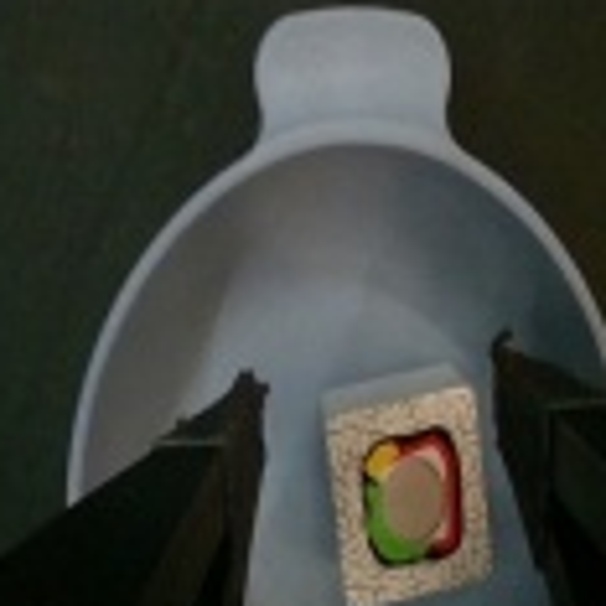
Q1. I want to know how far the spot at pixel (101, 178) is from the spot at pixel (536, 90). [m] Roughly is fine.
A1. Looks like 0.11 meters.

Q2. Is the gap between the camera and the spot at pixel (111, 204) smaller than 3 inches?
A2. Nope

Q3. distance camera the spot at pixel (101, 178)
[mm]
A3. I'd estimate 200 millimeters.

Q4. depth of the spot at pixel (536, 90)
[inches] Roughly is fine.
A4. Its depth is about 8 inches.

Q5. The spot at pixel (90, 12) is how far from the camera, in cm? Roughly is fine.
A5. Around 20 centimeters.

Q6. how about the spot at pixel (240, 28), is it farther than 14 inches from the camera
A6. Nope

